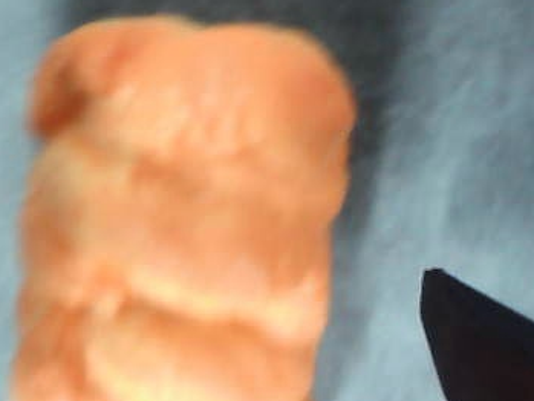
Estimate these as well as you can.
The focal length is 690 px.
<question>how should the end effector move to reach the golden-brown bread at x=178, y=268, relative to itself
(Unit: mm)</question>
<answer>Right: 0 mm, then up: 15 mm, then back: 15 mm.</answer>
